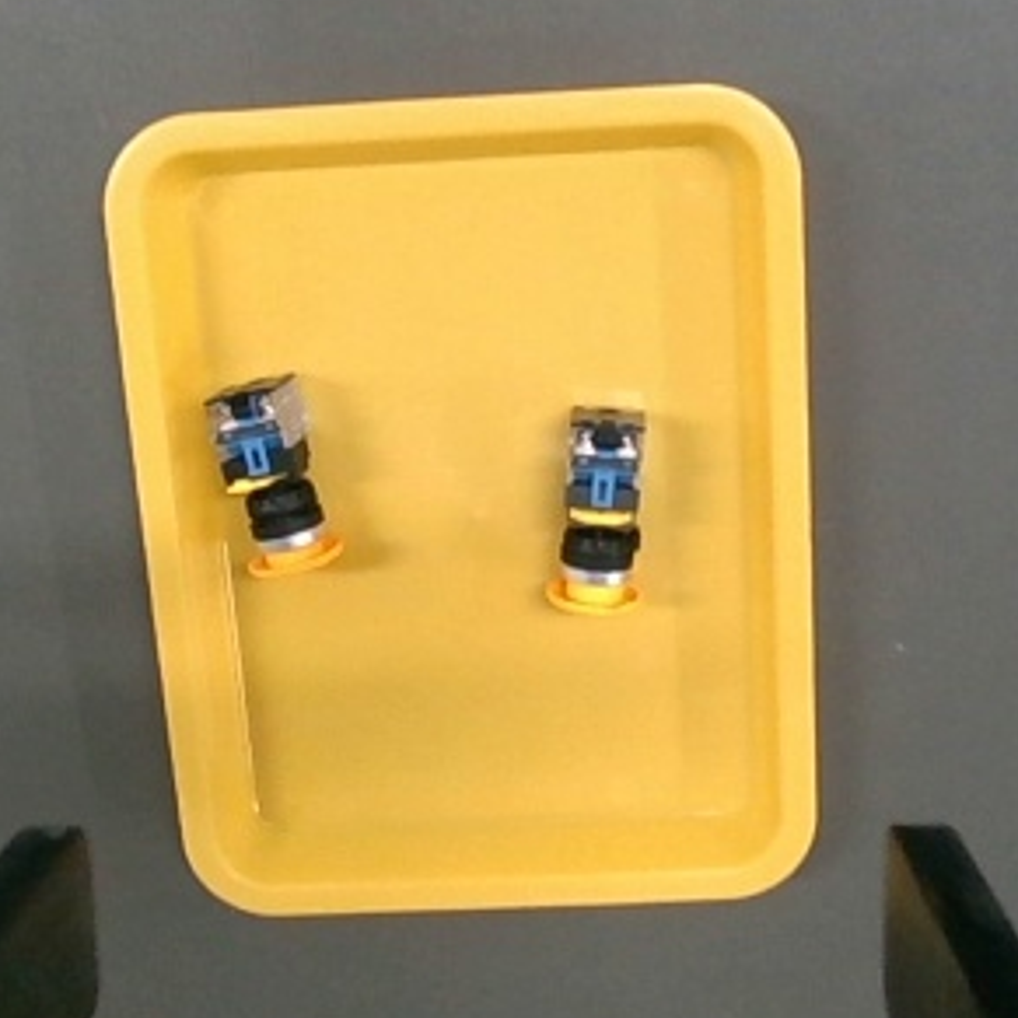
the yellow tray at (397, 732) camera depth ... 59 centimeters
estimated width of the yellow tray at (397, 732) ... 26 centimeters
